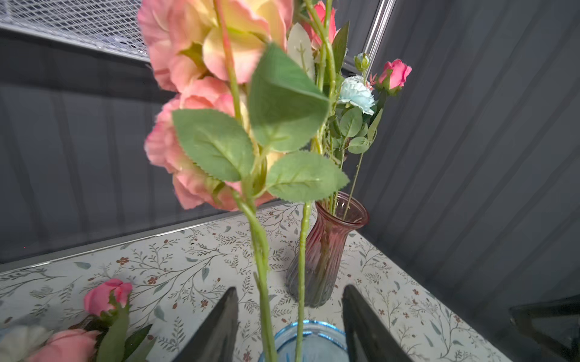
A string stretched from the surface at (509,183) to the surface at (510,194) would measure 23 mm.
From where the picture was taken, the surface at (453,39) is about 506 mm away.
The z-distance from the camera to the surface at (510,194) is 459 mm.
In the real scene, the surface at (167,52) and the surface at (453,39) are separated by 678 mm, point to point.
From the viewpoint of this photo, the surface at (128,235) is 443 mm away.
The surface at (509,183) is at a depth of 458 mm.
